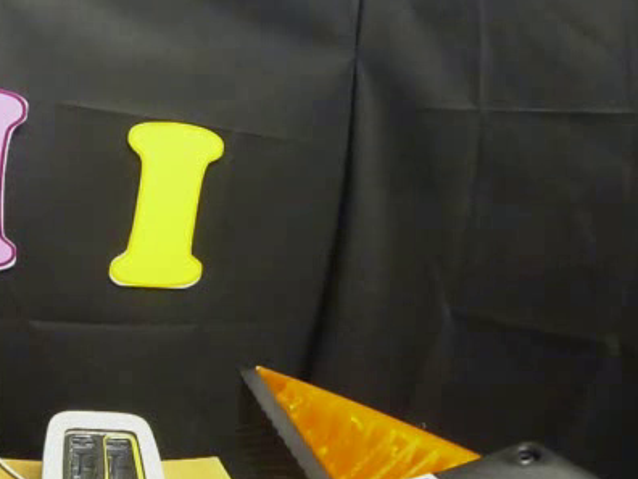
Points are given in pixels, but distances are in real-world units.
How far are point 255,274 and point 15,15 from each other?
68.6cm

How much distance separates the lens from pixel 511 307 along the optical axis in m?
0.873

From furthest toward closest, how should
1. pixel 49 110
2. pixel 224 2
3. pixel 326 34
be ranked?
pixel 326 34 → pixel 224 2 → pixel 49 110

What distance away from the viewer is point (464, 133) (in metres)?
0.935

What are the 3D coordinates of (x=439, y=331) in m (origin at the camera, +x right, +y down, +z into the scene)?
(0.234, 0.197, 0.969)

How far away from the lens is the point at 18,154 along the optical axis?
0.703 meters

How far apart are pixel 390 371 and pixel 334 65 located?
70.5 centimetres

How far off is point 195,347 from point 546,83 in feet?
2.695

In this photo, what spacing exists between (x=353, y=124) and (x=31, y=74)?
0.654m

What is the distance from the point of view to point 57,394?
819 mm

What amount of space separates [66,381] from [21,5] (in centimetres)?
74.5

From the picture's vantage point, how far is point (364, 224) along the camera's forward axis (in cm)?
108.8

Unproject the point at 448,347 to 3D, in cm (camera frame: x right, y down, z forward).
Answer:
(25.3, 22.9, 95.5)

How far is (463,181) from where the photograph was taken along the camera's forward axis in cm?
94.1

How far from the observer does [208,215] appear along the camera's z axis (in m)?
0.922

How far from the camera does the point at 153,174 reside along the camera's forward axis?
2.773 ft

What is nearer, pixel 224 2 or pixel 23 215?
pixel 23 215

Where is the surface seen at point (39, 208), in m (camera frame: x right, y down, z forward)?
(-0.433, -0.048, 0.741)

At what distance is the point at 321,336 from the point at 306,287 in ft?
0.471

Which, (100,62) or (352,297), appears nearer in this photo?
(100,62)

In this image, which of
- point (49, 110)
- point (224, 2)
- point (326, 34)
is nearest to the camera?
point (49, 110)

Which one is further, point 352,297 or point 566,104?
point 352,297

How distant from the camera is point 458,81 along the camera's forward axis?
932 mm
